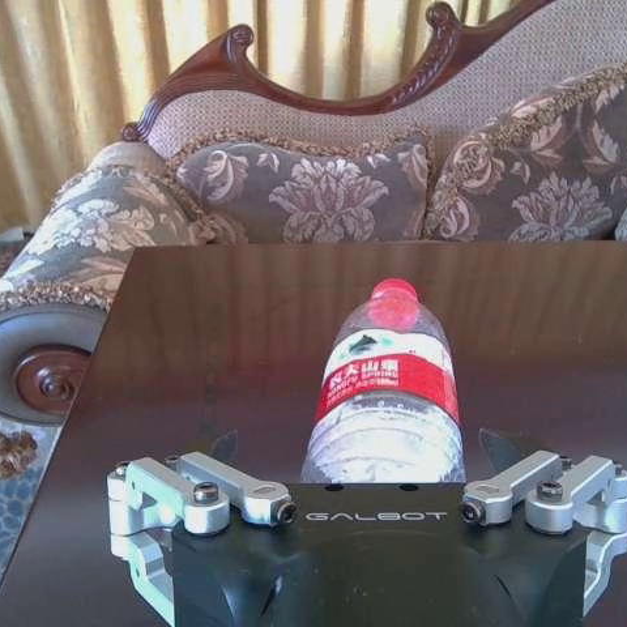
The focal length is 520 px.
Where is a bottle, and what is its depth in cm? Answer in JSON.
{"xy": [388, 412], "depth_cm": 20.5}
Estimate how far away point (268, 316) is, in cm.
37.1
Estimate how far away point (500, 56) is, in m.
1.485
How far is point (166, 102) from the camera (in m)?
1.413
